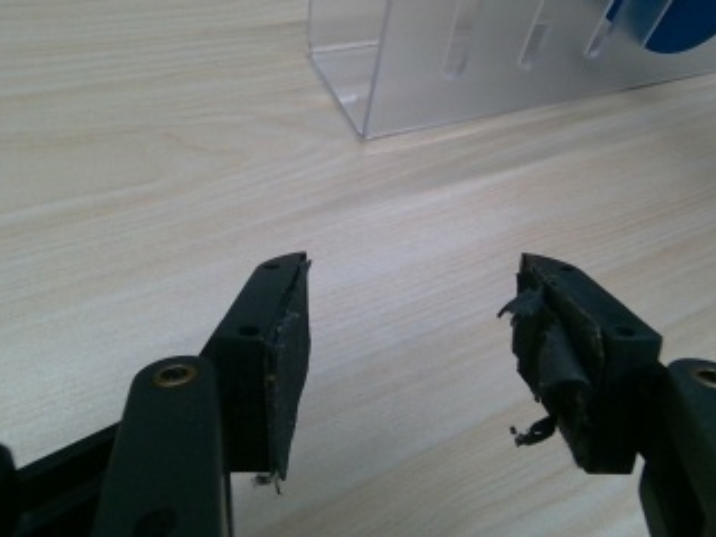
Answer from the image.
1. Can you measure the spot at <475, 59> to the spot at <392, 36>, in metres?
0.043 m.
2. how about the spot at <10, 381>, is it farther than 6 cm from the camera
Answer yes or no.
Yes.
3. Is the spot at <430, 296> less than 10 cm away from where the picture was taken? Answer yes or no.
No.
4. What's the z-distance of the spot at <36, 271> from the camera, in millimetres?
157 mm.
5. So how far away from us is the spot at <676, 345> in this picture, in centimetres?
17.3 cm.
